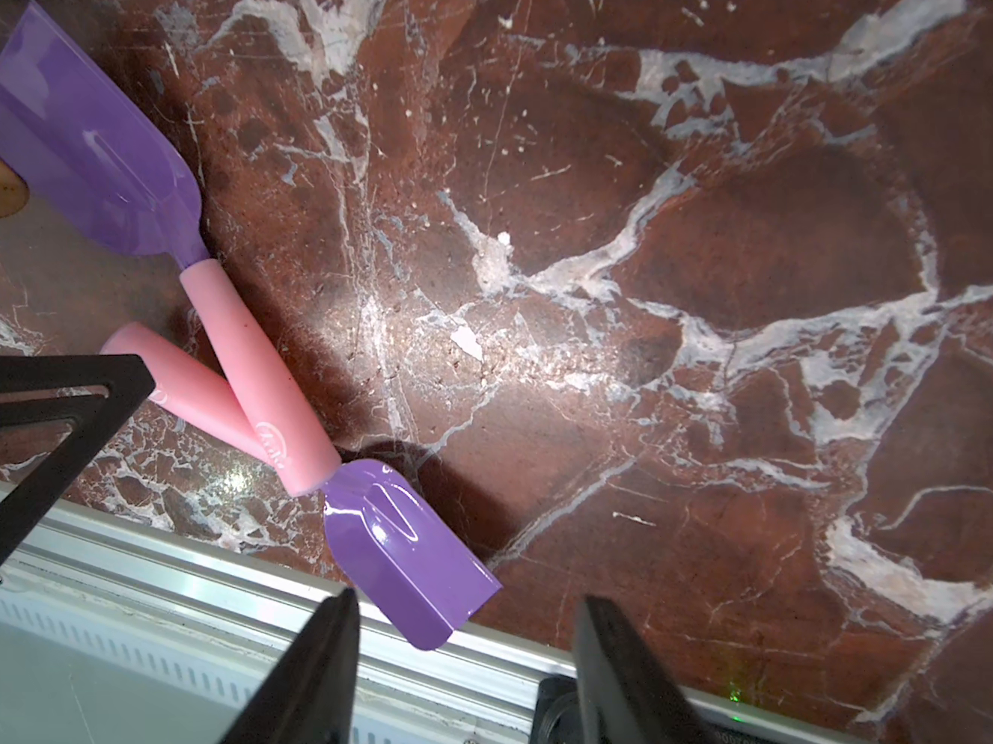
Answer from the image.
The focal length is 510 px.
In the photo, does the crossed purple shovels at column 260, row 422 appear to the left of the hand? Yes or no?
yes
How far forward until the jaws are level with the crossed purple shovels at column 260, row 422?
Roughly 11.1 cm.
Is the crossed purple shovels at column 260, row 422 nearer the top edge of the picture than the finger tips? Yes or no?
Yes.
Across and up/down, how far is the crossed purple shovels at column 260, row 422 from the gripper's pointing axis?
Left: 8.7 cm, then down: 4.0 cm.
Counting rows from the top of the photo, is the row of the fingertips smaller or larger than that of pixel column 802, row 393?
Larger.
